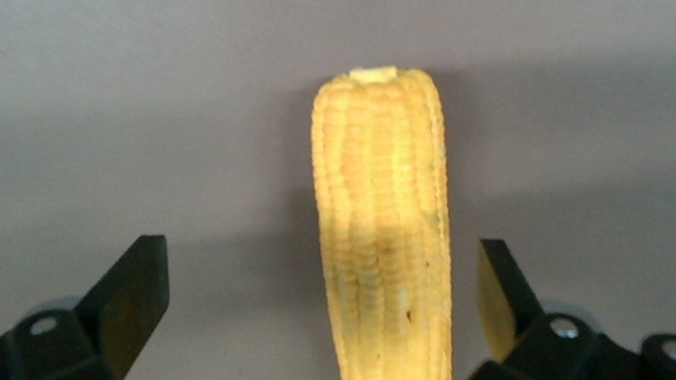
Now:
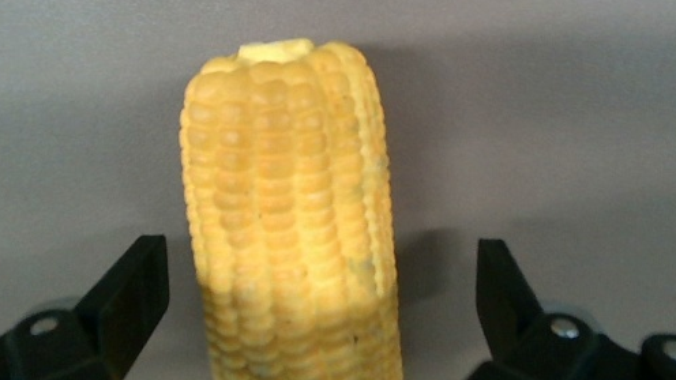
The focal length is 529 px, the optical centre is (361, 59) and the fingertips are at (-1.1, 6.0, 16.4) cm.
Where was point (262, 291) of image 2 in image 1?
[370, 229]
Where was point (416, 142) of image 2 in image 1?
[460, 137]
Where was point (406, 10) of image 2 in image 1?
[456, 45]
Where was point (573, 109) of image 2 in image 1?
[572, 116]
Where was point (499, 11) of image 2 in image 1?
[521, 46]
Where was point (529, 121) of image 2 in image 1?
[541, 124]
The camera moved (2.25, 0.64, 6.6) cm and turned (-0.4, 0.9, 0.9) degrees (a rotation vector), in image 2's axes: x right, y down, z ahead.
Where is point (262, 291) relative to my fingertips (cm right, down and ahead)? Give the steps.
Match in image 1: (370, 229)
Lens distortion: small
With the camera's turn undone = (370, 229) rotated by (0.4, -0.9, -0.9) degrees = (364, 225)
Disparity in x = 364 - 262 = 102 px
Pixels from centre = 364 - 361 = 3 px
Depth = (focal length · move right - pixels from centre · move ahead) / disparity = (529 · 2.25 - 3 · 6.6) / 102 = (1190.25 - 19.8) / 102 = 1170.45 / 102 = 11.5 cm
Right of the camera = (x - centre x) · depth / focal length = (262 - 361) · 11.5 / 529 = -2.2 cm
Down from the camera = (y - centre y) · depth / focal length = (291 - 59) · 11.5 / 529 = 5.0 cm
Offset = (right, down, depth) - fingertips = (-2.2, 5.0, 11.5) - (-1.1, 6.0, 16.4) = (-1.1, -1.0, -4.9) cm
If I closed now, would that point be between the fingertips? maybe
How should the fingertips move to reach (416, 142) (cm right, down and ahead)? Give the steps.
Match in image 1: (460, 137)
Lens distortion: small
With the camera's turn undone = (460, 137) rotated by (0.4, -0.9, -0.9) degrees = (453, 132)
Disparity in x = 453 - 416 = 37 px
Pixels from centre = 453 - 361 = 92 px
Depth = (focal length · move right - pixels from centre · move ahead) / disparity = (529 · 2.25 - 92 · 6.6) / 37 = (1190.25 - 607.2) / 37 = 583.05 / 37 = 15.8 cm
Right of the camera = (x - centre x) · depth / focal length = (416 - 361) · 15.8 / 529 = 1.6 cm
Down from the camera = (y - centre y) · depth / focal length = (142 - 59) · 15.8 / 529 = 2.5 cm
Offset = (right, down, depth) - fingertips = (1.6, 2.5, 15.8) - (-1.1, 6.0, 16.4) = (2.7, -3.5, -0.6) cm
If I closed now, would that point be between the fingertips? no
